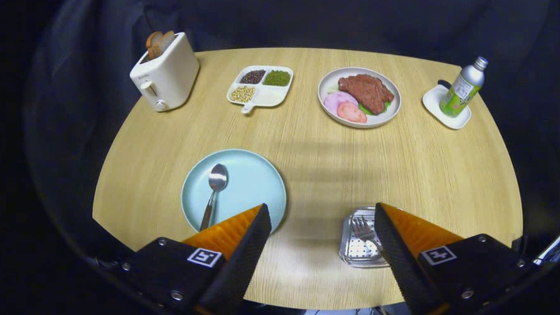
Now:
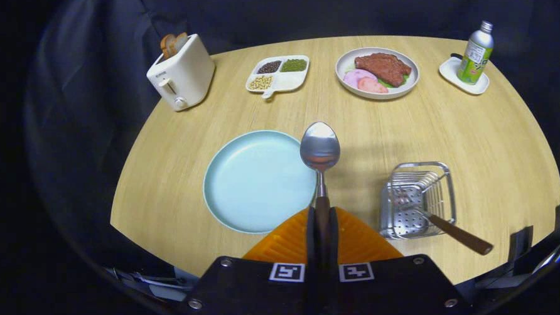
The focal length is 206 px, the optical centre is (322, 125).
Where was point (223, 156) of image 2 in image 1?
[200, 169]
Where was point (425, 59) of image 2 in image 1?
[411, 85]
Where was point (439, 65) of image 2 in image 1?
[423, 93]
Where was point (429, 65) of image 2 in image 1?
[413, 92]
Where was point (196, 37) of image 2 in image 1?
[182, 36]
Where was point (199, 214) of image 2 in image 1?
[177, 223]
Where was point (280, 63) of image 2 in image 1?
[264, 74]
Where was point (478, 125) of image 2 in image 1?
[450, 162]
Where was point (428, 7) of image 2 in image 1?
[425, 28]
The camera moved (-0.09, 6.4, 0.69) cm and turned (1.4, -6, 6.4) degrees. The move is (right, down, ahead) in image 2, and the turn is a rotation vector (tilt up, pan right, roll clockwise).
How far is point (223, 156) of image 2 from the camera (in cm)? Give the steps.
Same point in image 1: (200, 169)
Lens distortion: too large to triangulate
Depth ≈ 33.9 cm
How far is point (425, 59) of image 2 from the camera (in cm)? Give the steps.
Same point in image 1: (411, 85)
Lens distortion: too large to triangulate
Depth ≈ 49.2 cm
